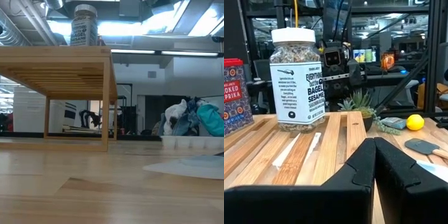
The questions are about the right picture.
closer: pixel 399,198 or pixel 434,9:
Pixel 399,198
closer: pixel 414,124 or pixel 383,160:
Pixel 383,160
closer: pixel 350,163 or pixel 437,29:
Pixel 350,163
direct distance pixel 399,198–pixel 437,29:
76.4 cm
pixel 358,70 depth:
58.7 cm
